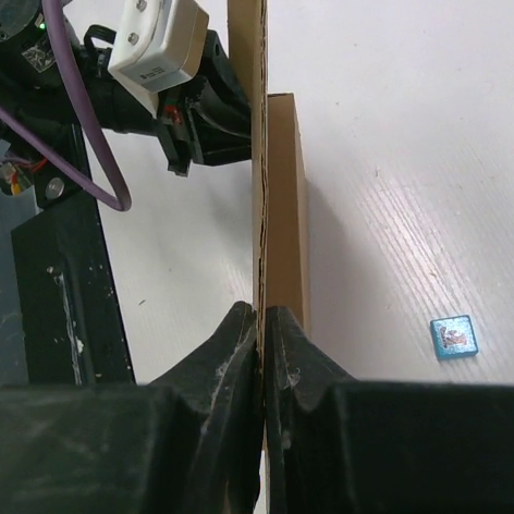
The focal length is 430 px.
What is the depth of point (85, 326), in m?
0.471
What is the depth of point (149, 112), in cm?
29.4
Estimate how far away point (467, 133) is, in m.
0.374
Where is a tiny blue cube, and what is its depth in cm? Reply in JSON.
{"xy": [454, 335], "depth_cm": 31.9}
